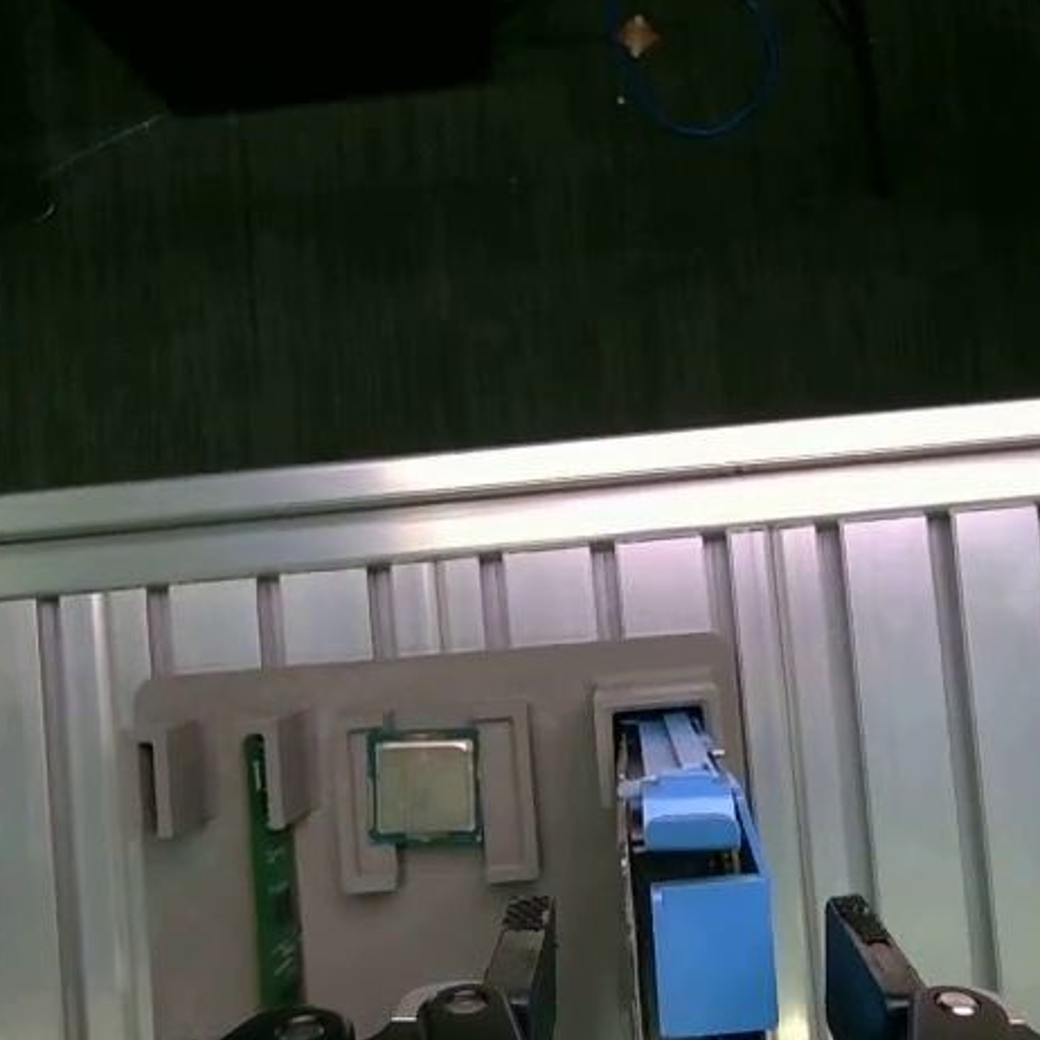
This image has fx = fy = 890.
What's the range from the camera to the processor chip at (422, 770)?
28.9 centimeters
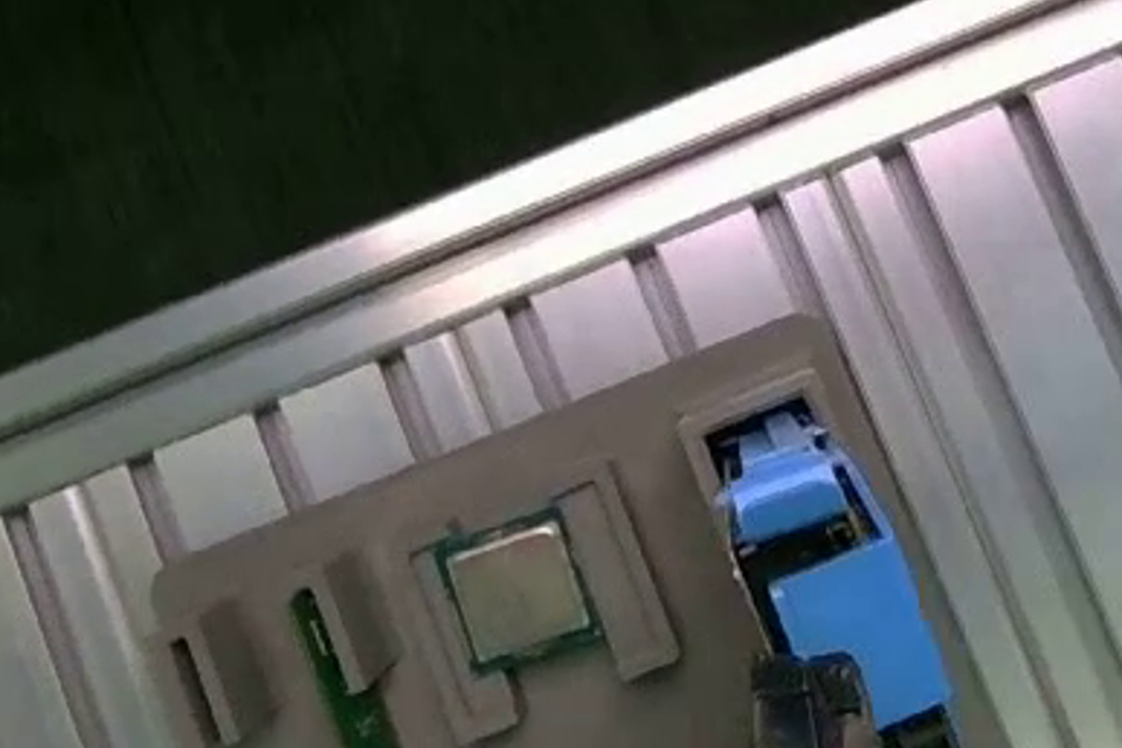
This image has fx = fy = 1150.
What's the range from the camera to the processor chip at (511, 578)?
30.8 centimeters
